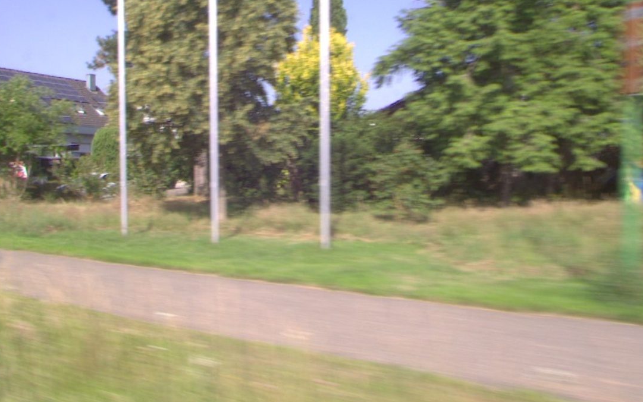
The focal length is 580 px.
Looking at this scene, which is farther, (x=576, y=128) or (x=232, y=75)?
(x=576, y=128)

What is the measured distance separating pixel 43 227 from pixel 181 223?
3.26 metres

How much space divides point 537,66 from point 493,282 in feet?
29.2

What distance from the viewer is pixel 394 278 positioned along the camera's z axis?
25.4ft

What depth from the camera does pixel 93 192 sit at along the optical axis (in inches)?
746

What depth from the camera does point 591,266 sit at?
7.88 metres

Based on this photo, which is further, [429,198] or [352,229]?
[429,198]

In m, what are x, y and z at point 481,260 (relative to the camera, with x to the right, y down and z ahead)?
(2.28, 0.82, 8.56)

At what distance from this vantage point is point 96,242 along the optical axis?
11.8 meters

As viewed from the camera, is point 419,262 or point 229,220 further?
point 229,220

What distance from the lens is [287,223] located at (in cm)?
1295

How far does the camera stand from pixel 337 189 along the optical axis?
1719 centimetres

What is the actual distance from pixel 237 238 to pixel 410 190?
14.1ft

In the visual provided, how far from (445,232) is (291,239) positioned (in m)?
3.34

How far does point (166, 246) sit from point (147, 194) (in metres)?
9.02

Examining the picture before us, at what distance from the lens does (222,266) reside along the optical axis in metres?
8.43

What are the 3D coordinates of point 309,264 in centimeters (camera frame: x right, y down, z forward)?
(-19, 92, 890)

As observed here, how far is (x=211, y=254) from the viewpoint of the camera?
1018 centimetres

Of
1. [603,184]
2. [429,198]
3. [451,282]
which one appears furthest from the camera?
[603,184]

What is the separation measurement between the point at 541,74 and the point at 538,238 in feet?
21.9

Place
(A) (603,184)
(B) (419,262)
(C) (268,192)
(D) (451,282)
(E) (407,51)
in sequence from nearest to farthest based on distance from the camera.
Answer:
1. (D) (451,282)
2. (B) (419,262)
3. (E) (407,51)
4. (A) (603,184)
5. (C) (268,192)

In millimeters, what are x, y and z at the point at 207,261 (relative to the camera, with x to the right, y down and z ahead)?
(-1786, 916, 9079)

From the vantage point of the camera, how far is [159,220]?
14.8 meters
